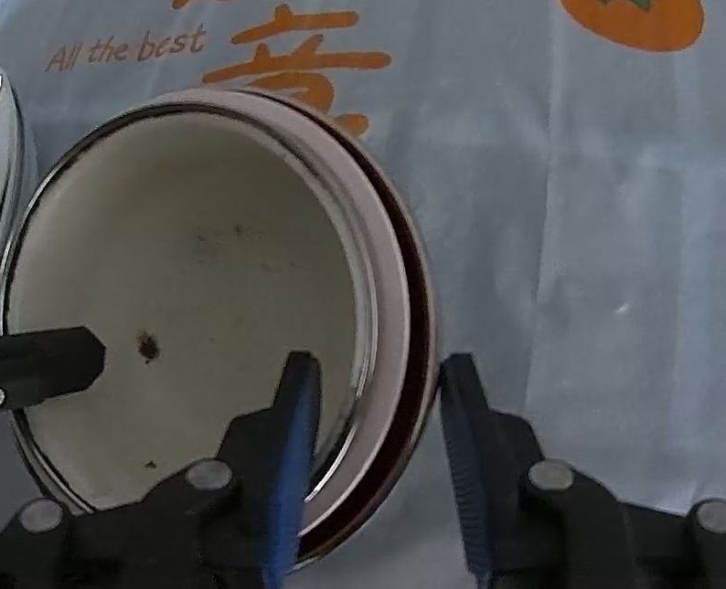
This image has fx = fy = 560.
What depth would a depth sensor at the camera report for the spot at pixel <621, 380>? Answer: 16.4 cm
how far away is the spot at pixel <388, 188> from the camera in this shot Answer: 12.2 cm
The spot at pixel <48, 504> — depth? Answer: 7.3 cm
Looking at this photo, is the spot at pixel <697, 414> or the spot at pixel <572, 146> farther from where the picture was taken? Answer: The spot at pixel <572, 146>
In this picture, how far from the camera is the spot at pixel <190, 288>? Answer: 16.9 cm
